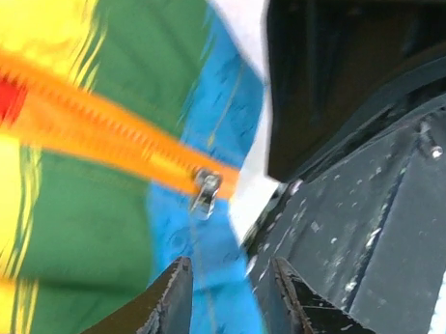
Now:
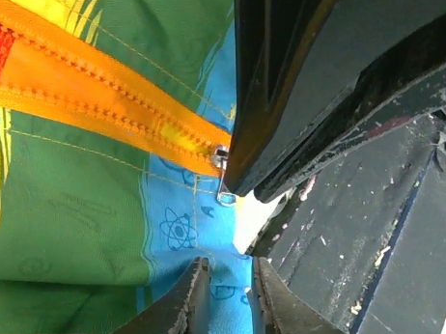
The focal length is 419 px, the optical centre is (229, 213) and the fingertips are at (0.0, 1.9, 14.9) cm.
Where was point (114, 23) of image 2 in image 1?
[109, 71]
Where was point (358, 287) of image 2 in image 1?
[352, 265]
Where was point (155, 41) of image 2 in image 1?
[145, 83]
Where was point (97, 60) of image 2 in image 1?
[99, 102]
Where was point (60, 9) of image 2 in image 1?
[65, 63]
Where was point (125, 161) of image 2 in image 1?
[131, 184]
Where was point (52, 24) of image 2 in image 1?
[58, 75]
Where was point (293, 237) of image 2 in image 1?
[287, 225]
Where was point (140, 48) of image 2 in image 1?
[132, 90]
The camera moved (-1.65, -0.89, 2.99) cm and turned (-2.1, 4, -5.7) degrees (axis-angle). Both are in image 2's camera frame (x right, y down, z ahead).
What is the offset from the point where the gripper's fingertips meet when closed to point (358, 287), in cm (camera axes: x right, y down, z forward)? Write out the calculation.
In image 1: (352, 265)
Lens distortion: small
With the camera's turn undone = (352, 265) rotated by (2.1, -4, 5.7) degrees = (316, 259)
Disparity in x = 316 − 358 = -42 px
Pixels from centre = 316 − 229 = 87 px
Depth = (focal length × move right − pixels from centre × move ahead) / disparity = (419 × (-1.65) − 87 × 2.99) / (-42) = (-691.35 − 260.13) / (-42) = -951.48 / (-42) = 22.7 cm
Right of the camera = (x − centre x) × depth / focal length = (358 − 229) × 22.7 / 419 = 7.0 cm
Down from the camera = (y − centre y) × depth / focal length = (287 − 213) × 22.7 / 419 = 4.0 cm
From the fingertips = (right, down, depth) − fingertips = (7.0, 4.0, 22.7) − (0.0, 1.9, 14.9) = (7.0, 2.1, 7.8) cm
Would closing now pinch that exact spot? no
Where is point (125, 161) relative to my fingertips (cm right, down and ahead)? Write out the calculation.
In image 1: (131, 184)
Lens distortion: small
With the camera's turn undone = (131, 184) rotated by (2.1, -4, 5.7) degrees = (103, 157)
Disparity in x = 103 − 125 = -22 px
Pixels from centre = 103 − 229 = -126 px
Depth = (focal length × move right − pixels from centre × move ahead) / disparity = (419 × (-1.65) − (-126) × 2.99) / (-22) = (-691.35 − (-376.74)) / (-22) = -314.61 / (-22) = 14.3 cm
Right of the camera = (x − centre x) × depth / focal length = (125 − 229) × 14.3 / 419 = -3.5 cm
Down from the camera = (y − centre y) × depth / focal length = (161 − 213) × 14.3 / 419 = -1.8 cm
From the fingertips = (right, down, depth) − fingertips = (-3.5, -1.8, 14.3) − (0.0, 1.9, 14.9) = (-3.5, -3.7, -0.6) cm
Would closing now pinch that exact spot? no
